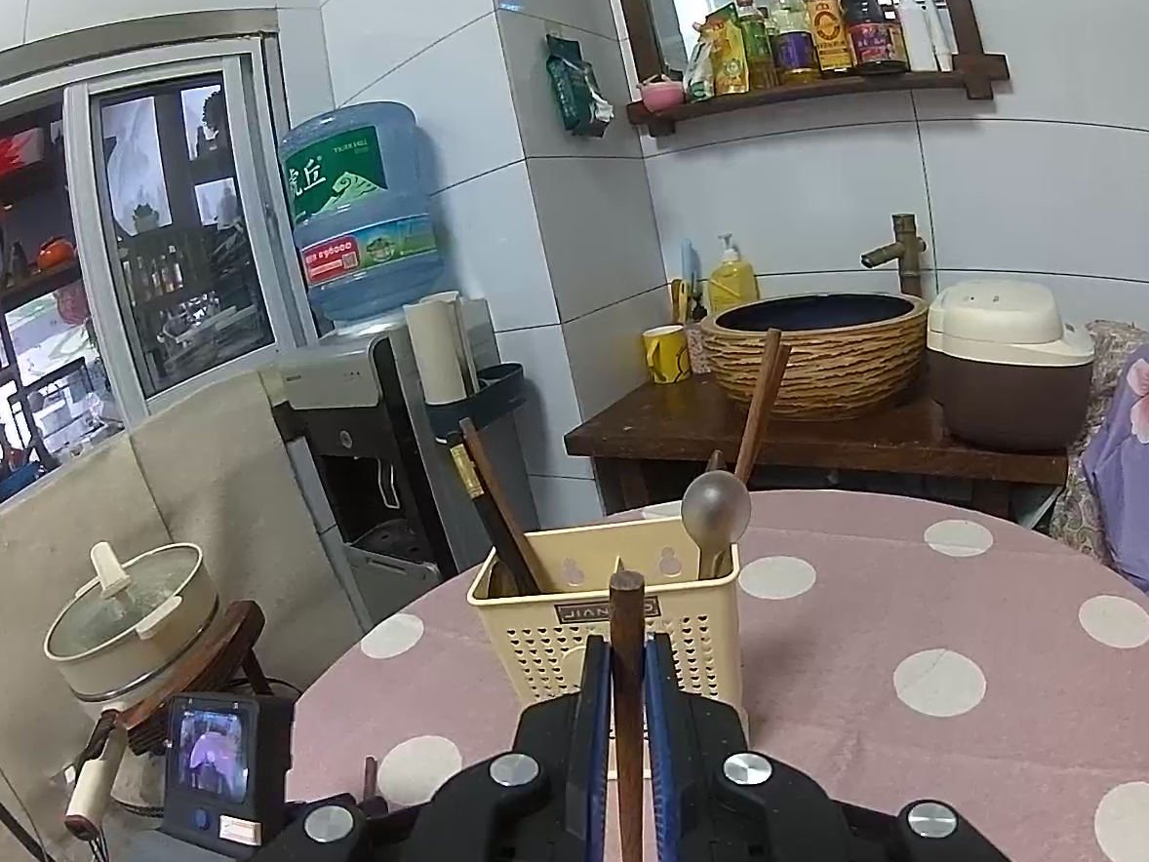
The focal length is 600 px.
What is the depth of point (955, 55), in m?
0.71
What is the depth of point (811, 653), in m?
0.43
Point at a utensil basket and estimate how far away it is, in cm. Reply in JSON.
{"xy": [539, 635], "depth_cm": 31.0}
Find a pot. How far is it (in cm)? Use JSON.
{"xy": [128, 635], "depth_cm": 50.2}
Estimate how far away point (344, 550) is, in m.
1.17
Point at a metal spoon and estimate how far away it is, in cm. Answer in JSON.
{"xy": [719, 507], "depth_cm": 30.5}
